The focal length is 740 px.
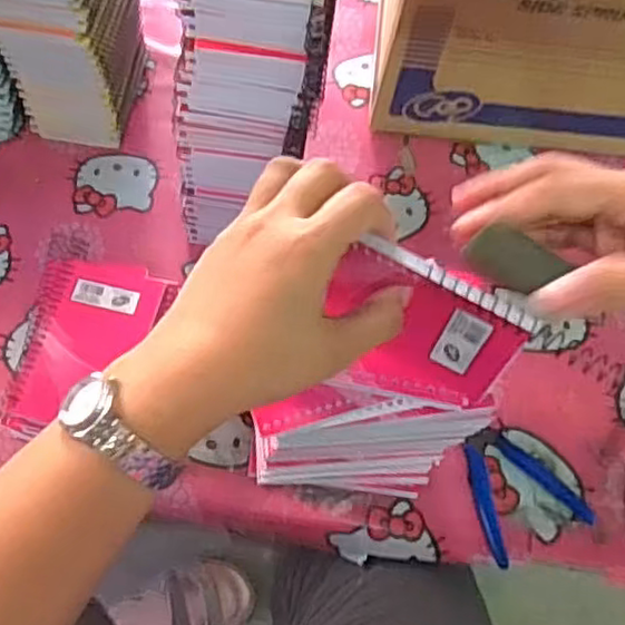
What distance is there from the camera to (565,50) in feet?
2.083

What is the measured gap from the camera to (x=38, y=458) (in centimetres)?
30.3

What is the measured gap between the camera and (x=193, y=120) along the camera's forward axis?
530 millimetres

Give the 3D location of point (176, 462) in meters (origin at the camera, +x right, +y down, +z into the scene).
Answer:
(-0.059, 0.064, 0.312)

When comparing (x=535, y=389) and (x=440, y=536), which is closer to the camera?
(x=440, y=536)

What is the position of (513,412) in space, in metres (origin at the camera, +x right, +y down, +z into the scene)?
(0.161, 0.081, 0.625)

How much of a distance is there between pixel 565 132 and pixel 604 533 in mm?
373

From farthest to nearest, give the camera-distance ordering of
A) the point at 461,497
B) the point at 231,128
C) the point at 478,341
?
the point at 461,497
the point at 231,128
the point at 478,341

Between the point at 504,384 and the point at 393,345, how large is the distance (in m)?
0.265

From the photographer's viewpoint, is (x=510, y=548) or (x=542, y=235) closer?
(x=542, y=235)

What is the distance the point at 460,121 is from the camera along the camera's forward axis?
71.6 cm

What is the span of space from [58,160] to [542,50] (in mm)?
451

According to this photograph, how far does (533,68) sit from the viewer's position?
65.9 cm

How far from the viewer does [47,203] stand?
0.673 m

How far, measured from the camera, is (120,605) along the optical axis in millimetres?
1108

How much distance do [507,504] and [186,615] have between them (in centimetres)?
71.6

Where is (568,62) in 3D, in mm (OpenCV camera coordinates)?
(215, -213, 649)

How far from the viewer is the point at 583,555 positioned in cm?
58.2

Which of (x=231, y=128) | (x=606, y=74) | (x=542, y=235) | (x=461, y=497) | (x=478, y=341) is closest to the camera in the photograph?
(x=478, y=341)

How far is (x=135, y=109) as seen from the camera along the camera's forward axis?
2.378ft

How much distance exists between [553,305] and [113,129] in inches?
19.63

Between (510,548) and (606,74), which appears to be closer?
(510,548)

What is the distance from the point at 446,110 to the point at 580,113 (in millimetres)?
125
